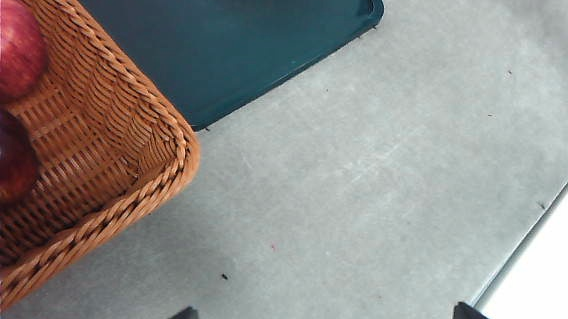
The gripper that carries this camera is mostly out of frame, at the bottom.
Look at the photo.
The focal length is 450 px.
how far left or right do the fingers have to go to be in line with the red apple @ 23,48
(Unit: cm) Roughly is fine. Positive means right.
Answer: -19
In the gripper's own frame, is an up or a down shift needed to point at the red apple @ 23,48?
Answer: up
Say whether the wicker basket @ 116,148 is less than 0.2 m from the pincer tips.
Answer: No.
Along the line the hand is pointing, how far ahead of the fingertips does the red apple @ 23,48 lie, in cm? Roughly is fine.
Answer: 19
